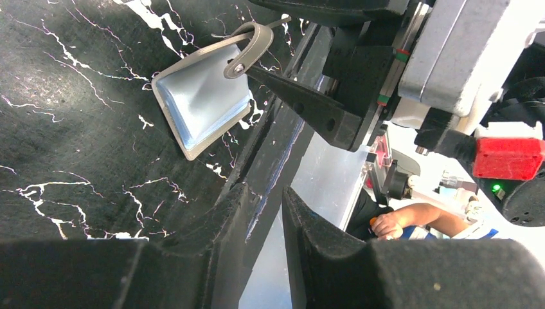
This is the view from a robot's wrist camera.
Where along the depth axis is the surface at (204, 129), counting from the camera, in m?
0.279m
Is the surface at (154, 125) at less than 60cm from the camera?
Yep
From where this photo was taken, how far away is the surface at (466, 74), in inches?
3.7in
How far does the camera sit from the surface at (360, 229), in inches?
42.9in
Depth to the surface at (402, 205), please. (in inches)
43.7in
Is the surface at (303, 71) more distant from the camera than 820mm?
Nope
